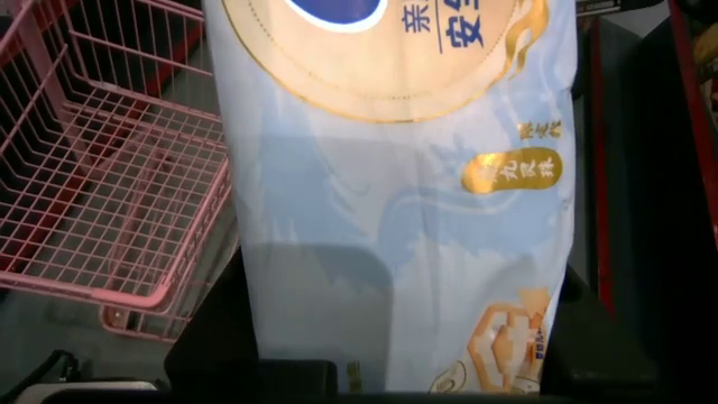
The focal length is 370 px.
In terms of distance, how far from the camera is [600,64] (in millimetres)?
1862

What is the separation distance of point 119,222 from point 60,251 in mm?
163

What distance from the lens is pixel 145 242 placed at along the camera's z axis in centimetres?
111.3

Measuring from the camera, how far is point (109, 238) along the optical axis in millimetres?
1099

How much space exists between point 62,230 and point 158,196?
0.262 m

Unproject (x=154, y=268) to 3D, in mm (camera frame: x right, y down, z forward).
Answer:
(-574, 186, 1036)

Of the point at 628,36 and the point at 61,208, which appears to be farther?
the point at 628,36

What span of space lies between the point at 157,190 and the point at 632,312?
178.1cm

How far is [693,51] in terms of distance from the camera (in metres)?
1.489

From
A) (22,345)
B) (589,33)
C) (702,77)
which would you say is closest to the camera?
(22,345)

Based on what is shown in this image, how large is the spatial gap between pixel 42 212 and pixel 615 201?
6.760ft

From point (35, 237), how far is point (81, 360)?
35.4 cm

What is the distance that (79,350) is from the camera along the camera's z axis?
3.171ft

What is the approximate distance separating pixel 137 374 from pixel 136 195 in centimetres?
51.9

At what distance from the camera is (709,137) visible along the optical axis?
128.3cm

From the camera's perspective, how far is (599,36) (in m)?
1.944

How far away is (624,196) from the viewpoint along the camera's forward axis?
159.2 cm

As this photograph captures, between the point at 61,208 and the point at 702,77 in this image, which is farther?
the point at 702,77

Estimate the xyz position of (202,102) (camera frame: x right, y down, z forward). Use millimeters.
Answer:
(-564, -370, 1336)

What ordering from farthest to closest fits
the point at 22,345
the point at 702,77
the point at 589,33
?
1. the point at 589,33
2. the point at 702,77
3. the point at 22,345

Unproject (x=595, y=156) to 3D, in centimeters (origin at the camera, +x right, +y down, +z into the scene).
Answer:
(107.0, -21.0, 162.3)

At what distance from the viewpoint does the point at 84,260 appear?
3.470ft
